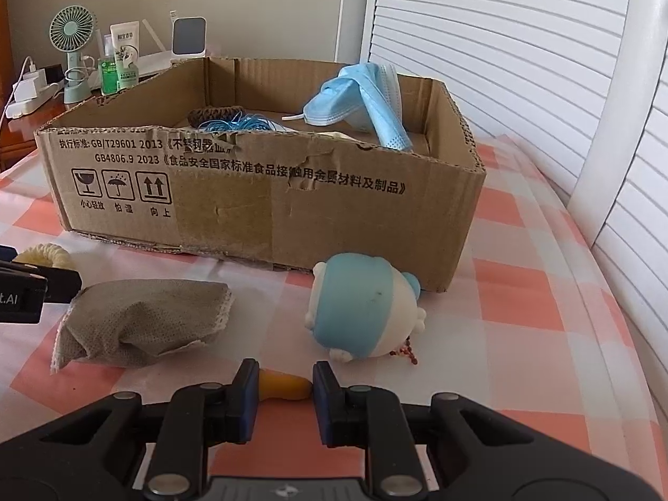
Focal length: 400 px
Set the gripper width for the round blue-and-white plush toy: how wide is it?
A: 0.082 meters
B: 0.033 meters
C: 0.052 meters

C

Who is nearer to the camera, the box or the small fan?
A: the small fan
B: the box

B

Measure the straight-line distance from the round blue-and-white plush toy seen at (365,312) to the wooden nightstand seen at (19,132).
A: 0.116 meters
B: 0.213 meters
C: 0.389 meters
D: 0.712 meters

D

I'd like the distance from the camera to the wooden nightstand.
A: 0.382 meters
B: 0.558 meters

B

